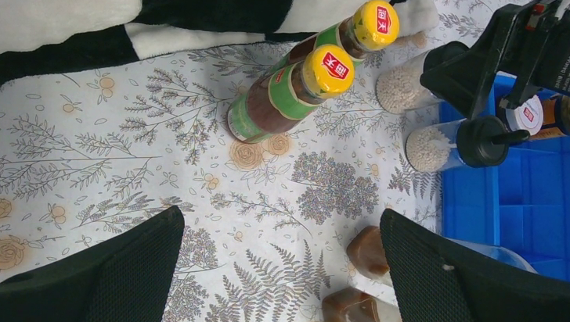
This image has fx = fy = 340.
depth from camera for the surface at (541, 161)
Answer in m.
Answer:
0.535
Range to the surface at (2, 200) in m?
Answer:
0.293
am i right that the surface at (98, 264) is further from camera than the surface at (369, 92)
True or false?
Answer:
false
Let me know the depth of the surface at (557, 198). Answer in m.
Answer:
0.511
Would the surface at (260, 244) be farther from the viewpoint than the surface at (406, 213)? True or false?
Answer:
false
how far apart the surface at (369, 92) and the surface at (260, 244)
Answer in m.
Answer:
0.248
